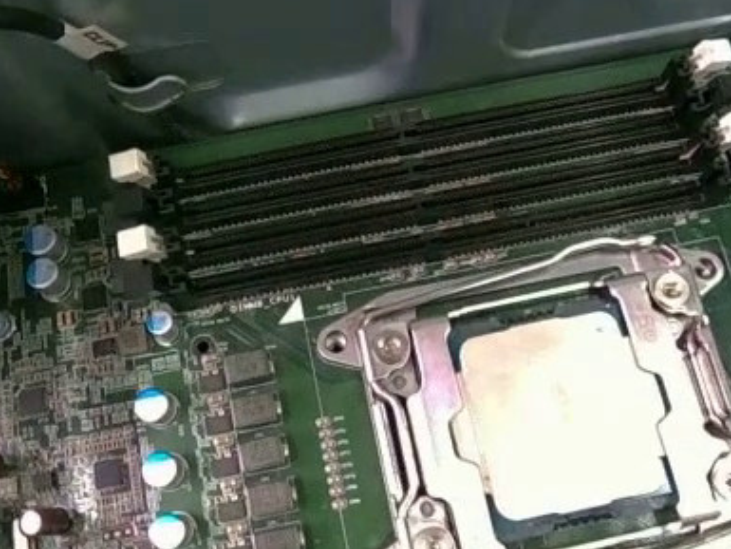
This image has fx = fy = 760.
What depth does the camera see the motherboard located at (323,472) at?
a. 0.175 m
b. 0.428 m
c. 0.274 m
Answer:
a
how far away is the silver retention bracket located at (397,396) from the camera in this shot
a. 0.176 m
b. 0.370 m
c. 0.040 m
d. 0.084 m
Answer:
a
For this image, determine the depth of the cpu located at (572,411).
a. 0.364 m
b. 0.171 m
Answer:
b
